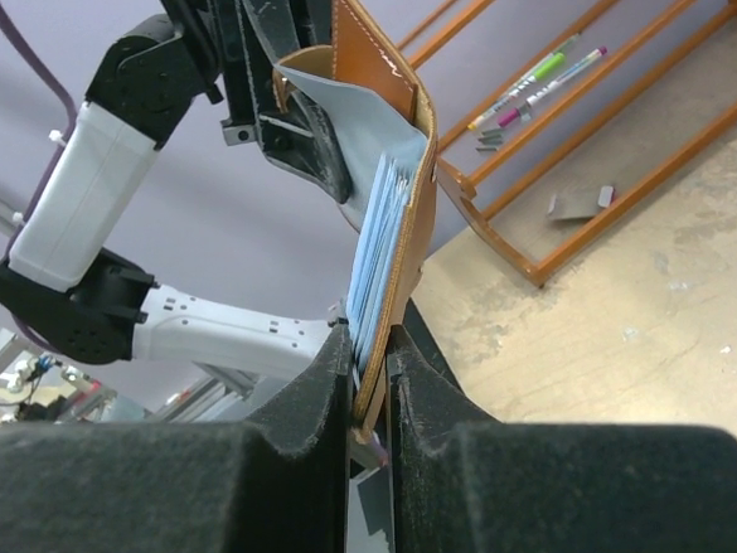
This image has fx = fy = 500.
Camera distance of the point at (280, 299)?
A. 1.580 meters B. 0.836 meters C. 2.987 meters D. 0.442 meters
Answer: B
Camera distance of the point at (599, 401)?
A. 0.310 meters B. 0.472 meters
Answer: B
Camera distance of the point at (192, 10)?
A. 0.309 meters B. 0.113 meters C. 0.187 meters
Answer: A
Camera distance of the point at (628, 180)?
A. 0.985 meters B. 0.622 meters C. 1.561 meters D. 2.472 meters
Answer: B
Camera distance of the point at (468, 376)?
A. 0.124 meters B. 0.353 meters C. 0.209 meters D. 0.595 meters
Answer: D
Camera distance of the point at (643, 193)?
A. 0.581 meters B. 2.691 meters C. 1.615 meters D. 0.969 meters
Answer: A
